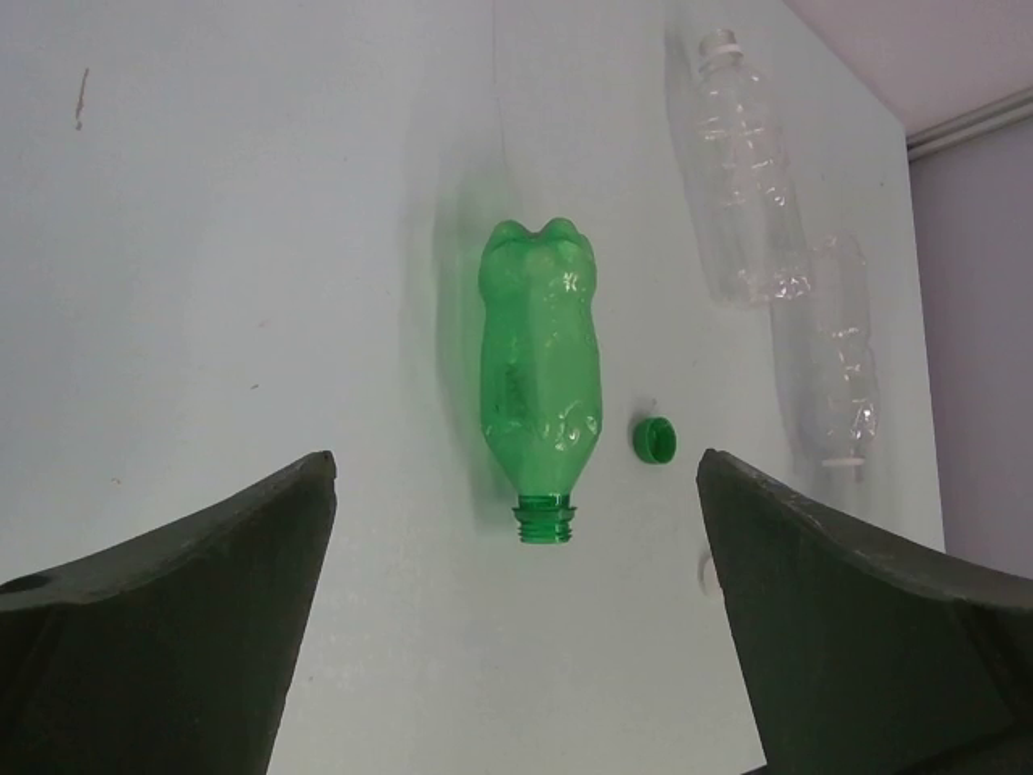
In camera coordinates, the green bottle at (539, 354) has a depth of 30.2 centimeters.
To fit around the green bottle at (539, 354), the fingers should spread 5.9 centimeters.
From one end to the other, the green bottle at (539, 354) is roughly 15.1 centimeters.
